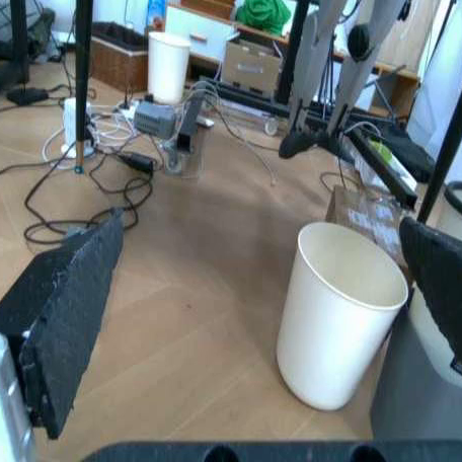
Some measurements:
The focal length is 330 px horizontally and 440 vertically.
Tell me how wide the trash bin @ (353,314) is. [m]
0.200 m

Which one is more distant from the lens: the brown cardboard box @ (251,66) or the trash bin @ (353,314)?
the brown cardboard box

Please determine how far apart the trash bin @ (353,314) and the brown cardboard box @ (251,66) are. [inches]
67.7 in

